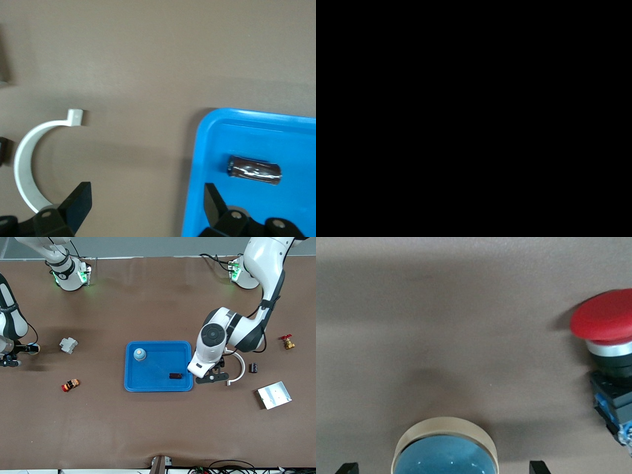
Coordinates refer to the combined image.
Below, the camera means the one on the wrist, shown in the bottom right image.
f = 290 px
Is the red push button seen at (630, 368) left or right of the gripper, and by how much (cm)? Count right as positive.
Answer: +8.3
